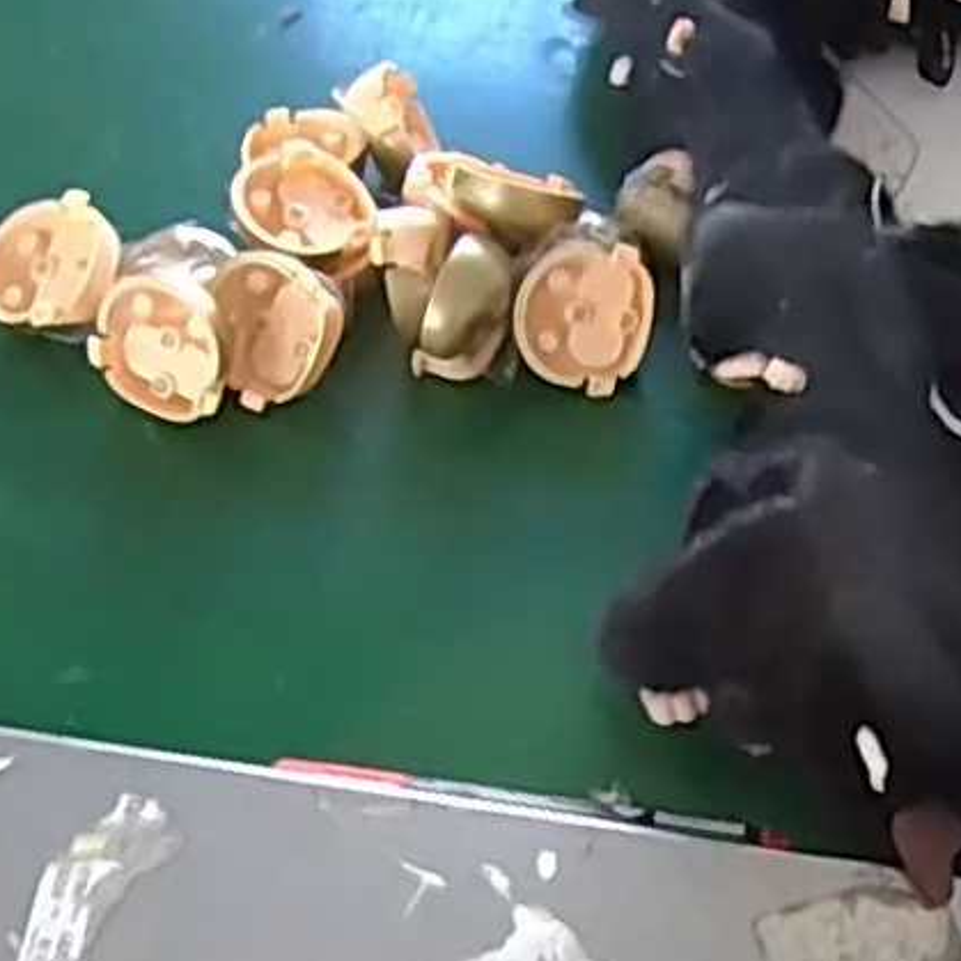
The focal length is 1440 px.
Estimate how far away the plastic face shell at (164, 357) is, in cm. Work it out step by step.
Opposite edges: (158, 271), (158, 419)
Physical size: about 5.0 cm
Size in the image = 419 - 271 = 148 px
Distance from the camera = focal length * physical size / size in the image = 1440 * 5.0 / 148 = 48.6 cm
